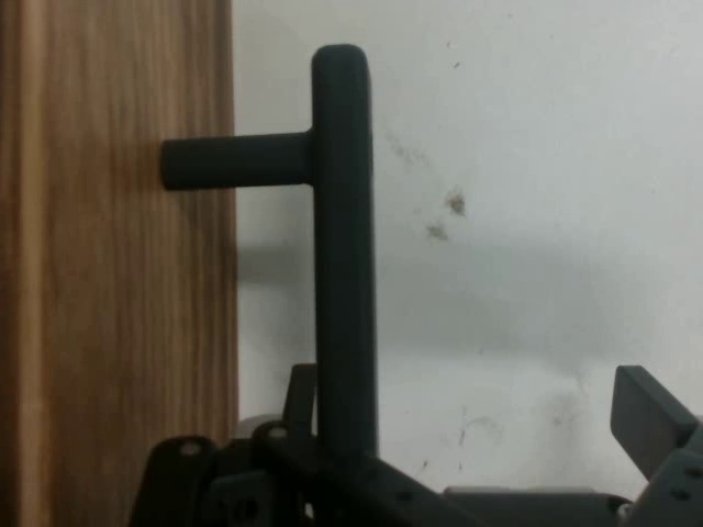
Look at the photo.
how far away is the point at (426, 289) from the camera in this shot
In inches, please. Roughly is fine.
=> The depth is 9 inches.
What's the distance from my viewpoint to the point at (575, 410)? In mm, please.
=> About 229 millimetres from the camera.
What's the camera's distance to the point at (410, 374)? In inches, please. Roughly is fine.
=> I'd estimate 9 inches.
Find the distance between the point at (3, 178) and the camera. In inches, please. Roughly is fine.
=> 4 inches, roughly.
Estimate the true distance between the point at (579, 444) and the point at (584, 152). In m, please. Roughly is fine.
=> Looks like 0.10 metres.
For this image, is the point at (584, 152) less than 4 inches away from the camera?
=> Nope
